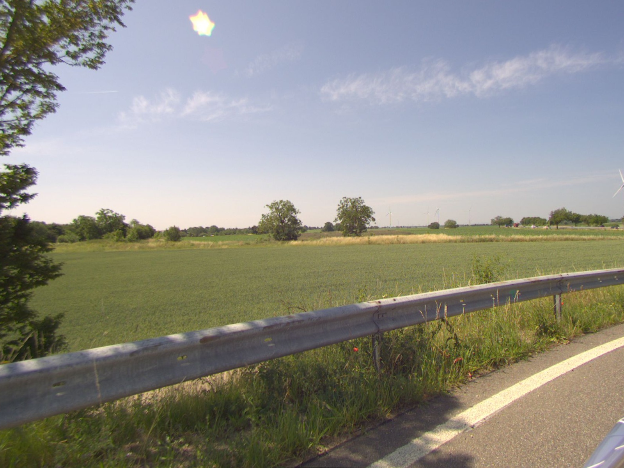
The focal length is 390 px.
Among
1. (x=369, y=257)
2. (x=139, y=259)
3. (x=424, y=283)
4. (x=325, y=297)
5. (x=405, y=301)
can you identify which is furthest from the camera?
(x=139, y=259)

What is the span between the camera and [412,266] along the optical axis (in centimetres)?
3424

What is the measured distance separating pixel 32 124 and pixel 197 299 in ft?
53.9

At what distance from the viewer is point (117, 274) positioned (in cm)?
3643

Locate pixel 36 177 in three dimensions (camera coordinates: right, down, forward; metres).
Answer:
(-4.21, -0.84, 6.02)

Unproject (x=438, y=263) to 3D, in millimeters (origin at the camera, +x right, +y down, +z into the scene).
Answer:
(12269, 2735, 37198)

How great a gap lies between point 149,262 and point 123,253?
66.1 ft

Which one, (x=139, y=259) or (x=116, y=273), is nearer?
(x=116, y=273)

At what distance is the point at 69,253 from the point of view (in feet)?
231

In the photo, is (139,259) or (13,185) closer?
(13,185)

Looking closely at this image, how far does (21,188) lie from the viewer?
254 inches

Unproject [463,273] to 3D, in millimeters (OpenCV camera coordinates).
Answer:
(11700, 2951, 29686)

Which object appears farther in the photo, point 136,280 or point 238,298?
point 136,280

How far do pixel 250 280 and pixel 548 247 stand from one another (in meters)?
41.2

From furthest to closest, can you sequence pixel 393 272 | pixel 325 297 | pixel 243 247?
pixel 243 247 → pixel 393 272 → pixel 325 297

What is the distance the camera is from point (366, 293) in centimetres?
2215

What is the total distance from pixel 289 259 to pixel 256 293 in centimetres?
2154

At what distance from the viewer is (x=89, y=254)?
219 ft

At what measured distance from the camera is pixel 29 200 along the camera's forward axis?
6.43 metres

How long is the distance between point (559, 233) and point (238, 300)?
69.1 meters

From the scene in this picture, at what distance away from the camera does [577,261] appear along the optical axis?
3453cm

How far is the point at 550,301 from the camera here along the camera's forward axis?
7.19 m

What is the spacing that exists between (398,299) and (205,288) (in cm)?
1352
